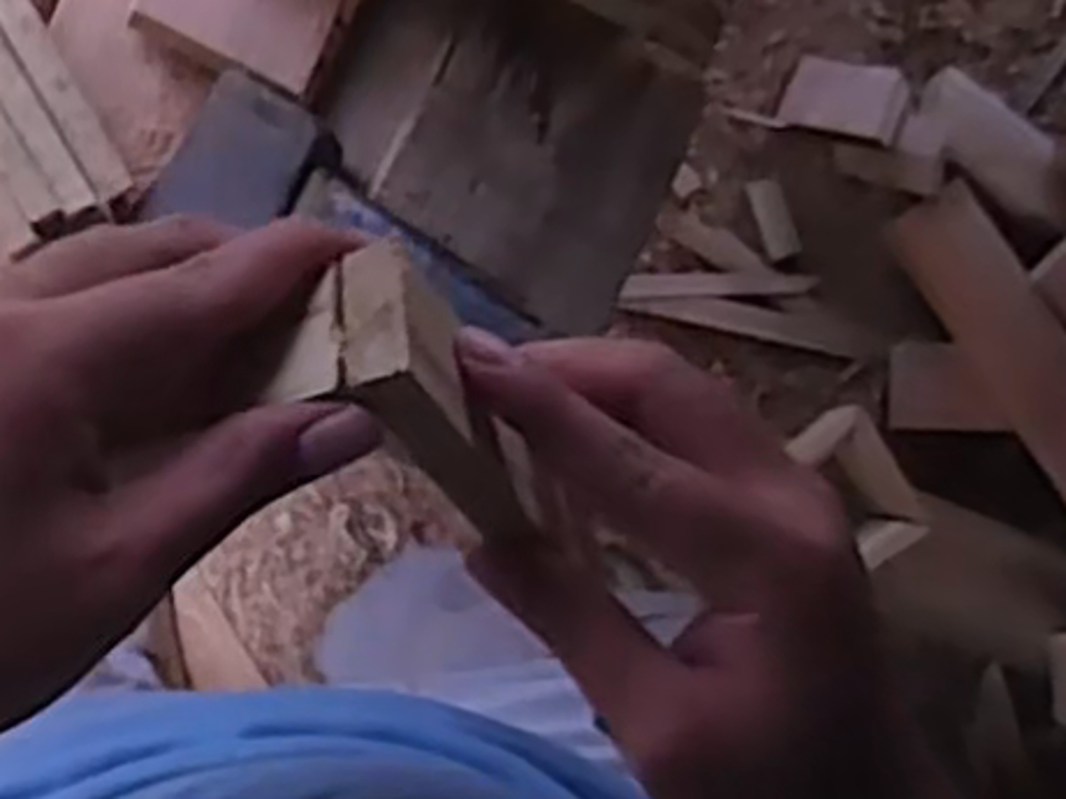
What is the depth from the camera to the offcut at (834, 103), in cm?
143.3
